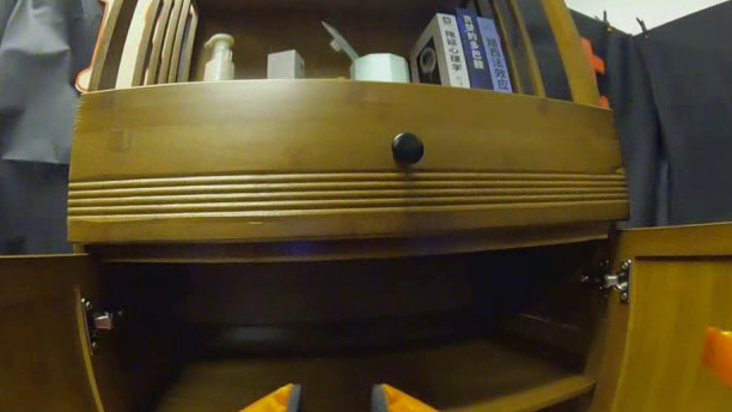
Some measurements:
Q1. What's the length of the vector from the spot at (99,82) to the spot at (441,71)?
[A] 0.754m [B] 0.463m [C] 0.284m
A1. B

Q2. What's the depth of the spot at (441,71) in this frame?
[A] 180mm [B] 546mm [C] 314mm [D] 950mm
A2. B

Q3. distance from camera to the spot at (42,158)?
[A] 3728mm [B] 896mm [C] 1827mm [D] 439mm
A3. D

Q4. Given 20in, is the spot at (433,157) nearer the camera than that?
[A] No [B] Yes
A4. B

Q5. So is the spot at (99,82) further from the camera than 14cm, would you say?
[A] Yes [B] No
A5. A

